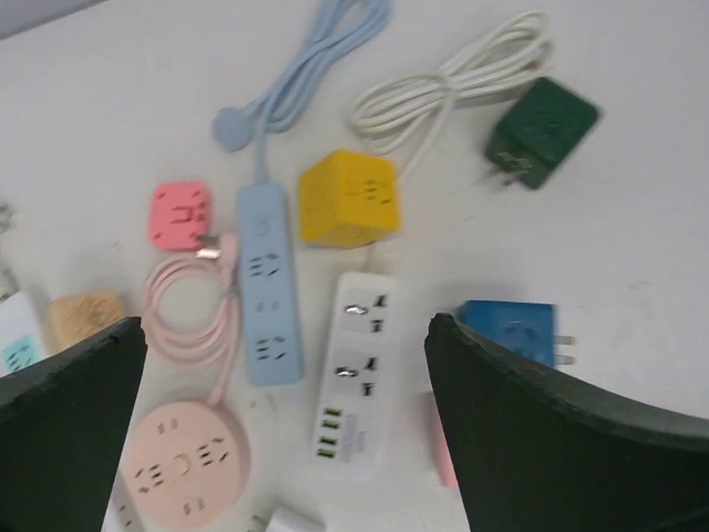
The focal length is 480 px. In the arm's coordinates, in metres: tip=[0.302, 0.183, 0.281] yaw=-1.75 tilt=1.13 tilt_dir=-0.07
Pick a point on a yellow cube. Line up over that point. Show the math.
Yellow cube: pixel (348, 200)
Spot straight below the gripper: (361, 359)
Offset right in the picture ≈ -0.001 m
Offset up in the picture ≈ 0.115 m
Picture right, in the arm's axes = (cos(yaw), sin(yaw)) = (cos(-1.75), sin(-1.75)) = (-0.178, -0.984)
Picture up, in the arm's axes = (-sin(yaw), cos(yaw)) = (0.984, -0.178)
Move = offset right · picture right + offset up · picture up = -0.001 · (-0.178, -0.984) + 0.115 · (0.984, -0.178) = (0.113, -0.019) m
Goal = tip + move = (0.302, 0.183) + (0.113, -0.019) = (0.415, 0.164) m
Length of the move = √(0.113² + (-0.019)²) = 0.115 m
Already lined up (within 0.02 m)? 0.115 ≥ 0.02, so no
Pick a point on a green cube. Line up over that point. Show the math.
Green cube: pixel (544, 131)
Spot straight below the gripper: (361, 359)
Offset right in the picture ≈ 0.146 m
Offset up in the picture ≈ 0.165 m
Picture right, in the arm's axes = (cos(yaw), sin(yaw)) = (cos(-1.75), sin(-1.75)) = (-0.178, -0.984)
Picture up, in the arm's axes = (-sin(yaw), cos(yaw)) = (0.984, -0.178)
Move = offset right · picture right + offset up · picture up = 0.146 · (-0.178, -0.984) + 0.165 · (0.984, -0.178) = (0.136, -0.173) m
Goal = tip + move = (0.302, 0.183) + (0.136, -0.173) = (0.438, 0.010) m
Length of the move = √(0.136² + (-0.173)²) = 0.220 m
Already lined up (within 0.02 m)? 0.220 ≥ 0.02, so no
